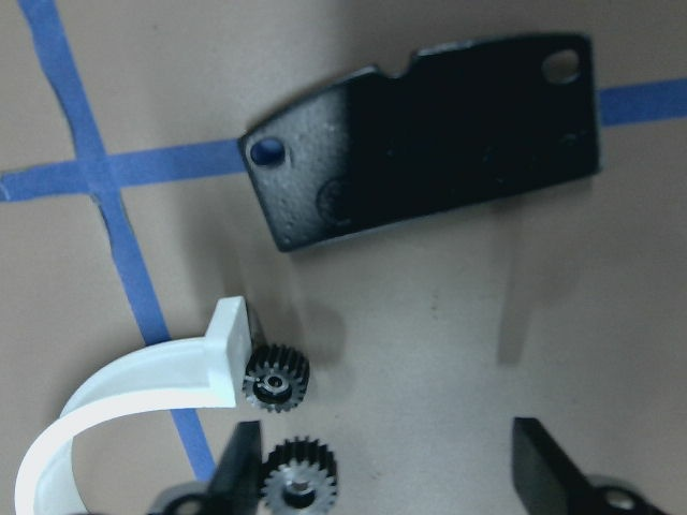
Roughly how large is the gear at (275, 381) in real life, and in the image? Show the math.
Physical span ≈ 2.2 cm
Opposite edges: (269, 410), (283, 346)
Span in the image = √((283 − 269)² + (410 − 346)²) = 66 px
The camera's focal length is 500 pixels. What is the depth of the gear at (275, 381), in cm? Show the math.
Depth = focal length × physical span / span in the image = 500 × 2.2 / 66 = 16.7 cm
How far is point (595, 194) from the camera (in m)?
0.140
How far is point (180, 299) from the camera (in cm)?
16.3
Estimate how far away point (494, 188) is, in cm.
13.0
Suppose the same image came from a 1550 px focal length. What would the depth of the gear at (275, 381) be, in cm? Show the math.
Depth = focal length × physical span / span in the image = 1550 × 2.2 / 66 = 51.7 cm
